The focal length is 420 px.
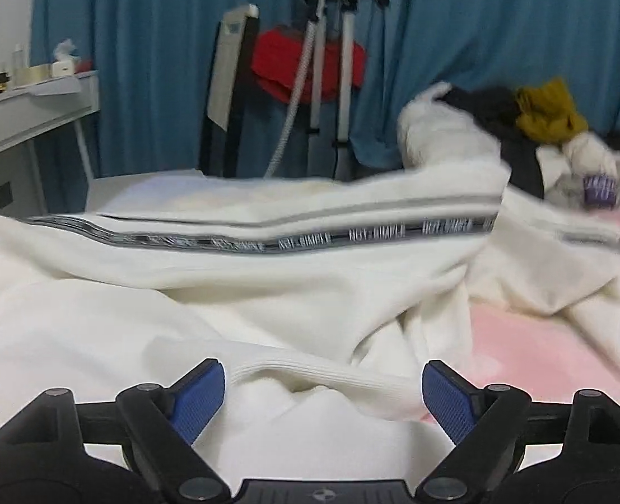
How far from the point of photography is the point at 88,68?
139.2 cm

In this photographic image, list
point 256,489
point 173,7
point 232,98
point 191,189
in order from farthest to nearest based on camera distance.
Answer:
point 173,7, point 232,98, point 191,189, point 256,489

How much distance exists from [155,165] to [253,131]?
17.87 inches

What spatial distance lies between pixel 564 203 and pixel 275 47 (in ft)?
3.374

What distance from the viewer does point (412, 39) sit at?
1306mm

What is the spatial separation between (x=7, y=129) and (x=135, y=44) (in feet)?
2.144

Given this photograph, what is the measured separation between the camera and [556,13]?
116.1 centimetres

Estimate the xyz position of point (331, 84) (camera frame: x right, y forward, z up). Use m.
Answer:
(0.069, 1.340, 0.568)

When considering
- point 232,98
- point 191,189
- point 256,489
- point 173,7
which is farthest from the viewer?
point 173,7

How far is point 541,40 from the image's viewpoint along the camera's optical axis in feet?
4.017

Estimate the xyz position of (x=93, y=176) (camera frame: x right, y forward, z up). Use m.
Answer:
(-0.878, 1.520, 0.310)

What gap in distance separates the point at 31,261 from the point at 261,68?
1.233 m

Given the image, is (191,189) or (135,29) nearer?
(191,189)

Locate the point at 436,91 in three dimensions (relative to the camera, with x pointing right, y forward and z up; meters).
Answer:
(0.434, 1.332, 0.561)

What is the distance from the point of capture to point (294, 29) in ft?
4.275

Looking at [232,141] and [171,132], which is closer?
[232,141]

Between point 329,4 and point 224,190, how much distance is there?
0.998 m

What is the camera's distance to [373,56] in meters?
1.354

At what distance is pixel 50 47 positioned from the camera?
1371 millimetres

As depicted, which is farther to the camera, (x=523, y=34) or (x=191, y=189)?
(x=523, y=34)

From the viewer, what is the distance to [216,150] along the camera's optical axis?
1.362 meters

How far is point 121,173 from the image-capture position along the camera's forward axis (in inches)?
64.44

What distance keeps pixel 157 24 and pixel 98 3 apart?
29.5 cm
